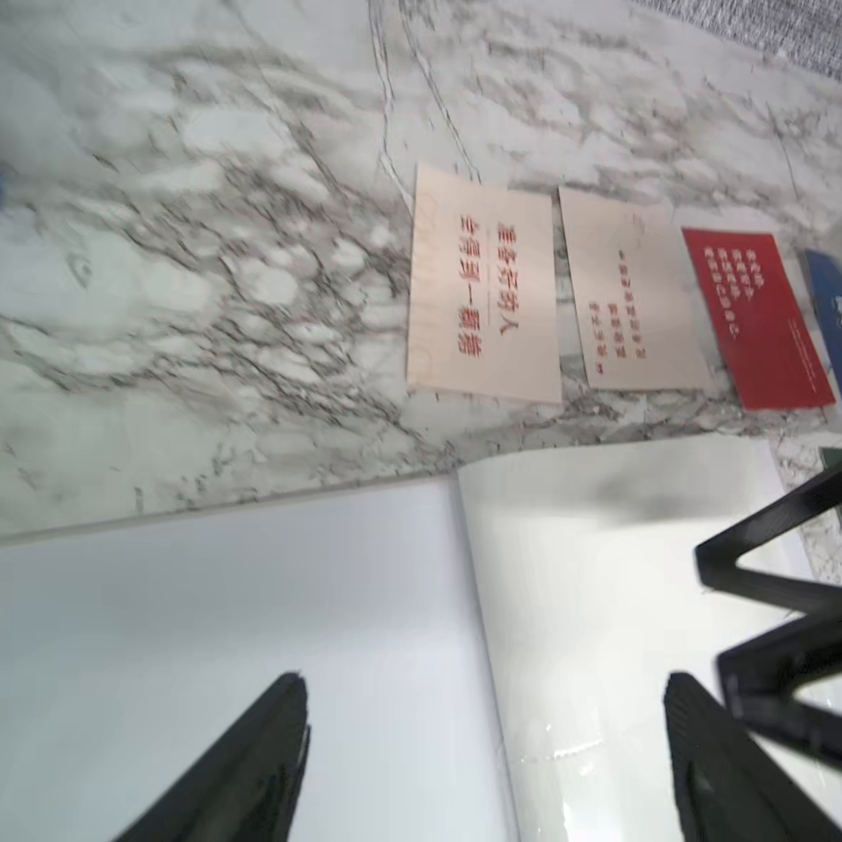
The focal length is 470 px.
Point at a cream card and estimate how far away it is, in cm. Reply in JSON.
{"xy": [483, 264], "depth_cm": 28.4}
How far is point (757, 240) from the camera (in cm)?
37.2
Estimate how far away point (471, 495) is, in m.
0.22
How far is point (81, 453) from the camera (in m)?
0.19
